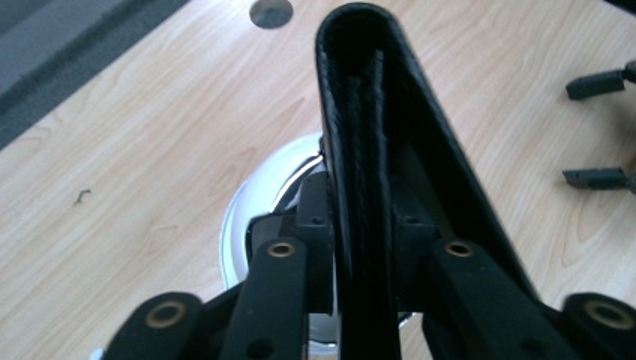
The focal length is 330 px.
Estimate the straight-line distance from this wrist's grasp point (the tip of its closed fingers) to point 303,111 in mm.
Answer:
223

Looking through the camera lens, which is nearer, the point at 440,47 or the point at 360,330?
the point at 360,330

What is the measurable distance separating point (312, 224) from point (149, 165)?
0.273 m

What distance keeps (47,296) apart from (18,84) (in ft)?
3.721

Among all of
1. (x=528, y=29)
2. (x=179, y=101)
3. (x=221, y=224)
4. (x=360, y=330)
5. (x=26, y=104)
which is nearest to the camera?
(x=360, y=330)

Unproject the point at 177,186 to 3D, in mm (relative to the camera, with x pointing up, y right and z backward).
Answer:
(-6, -129, -298)

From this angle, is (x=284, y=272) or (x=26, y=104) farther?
(x=26, y=104)

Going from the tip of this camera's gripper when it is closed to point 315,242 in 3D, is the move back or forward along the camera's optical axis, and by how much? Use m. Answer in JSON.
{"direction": "back", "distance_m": 0.032}

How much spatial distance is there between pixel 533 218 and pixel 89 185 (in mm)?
402

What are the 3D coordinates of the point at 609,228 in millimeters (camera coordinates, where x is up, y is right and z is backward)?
(-42, 252, -280)

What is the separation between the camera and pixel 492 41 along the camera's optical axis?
347mm

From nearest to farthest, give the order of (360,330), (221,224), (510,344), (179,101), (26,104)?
1. (510,344)
2. (360,330)
3. (221,224)
4. (179,101)
5. (26,104)

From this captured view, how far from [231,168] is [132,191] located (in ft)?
0.303

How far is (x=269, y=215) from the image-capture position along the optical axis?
169mm

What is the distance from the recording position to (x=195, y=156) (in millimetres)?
307

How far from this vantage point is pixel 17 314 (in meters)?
0.264

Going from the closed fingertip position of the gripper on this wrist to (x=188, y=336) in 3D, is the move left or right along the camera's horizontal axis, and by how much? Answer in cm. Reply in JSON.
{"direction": "left", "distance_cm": 3.2}

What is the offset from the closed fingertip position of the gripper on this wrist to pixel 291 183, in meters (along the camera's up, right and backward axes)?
(0.006, -0.024, -0.060)

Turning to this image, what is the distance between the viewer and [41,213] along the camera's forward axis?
0.291 m

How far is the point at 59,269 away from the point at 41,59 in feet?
3.775

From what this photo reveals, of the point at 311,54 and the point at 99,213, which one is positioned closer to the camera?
the point at 99,213

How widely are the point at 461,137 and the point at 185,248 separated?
27.2 cm

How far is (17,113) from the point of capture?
1004 millimetres

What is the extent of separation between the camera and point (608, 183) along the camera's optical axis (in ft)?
0.866

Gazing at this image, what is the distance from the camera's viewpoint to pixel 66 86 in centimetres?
103.4

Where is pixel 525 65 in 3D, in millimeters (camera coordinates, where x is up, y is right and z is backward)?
(120, 216, -337)

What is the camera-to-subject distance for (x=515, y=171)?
29.9 cm
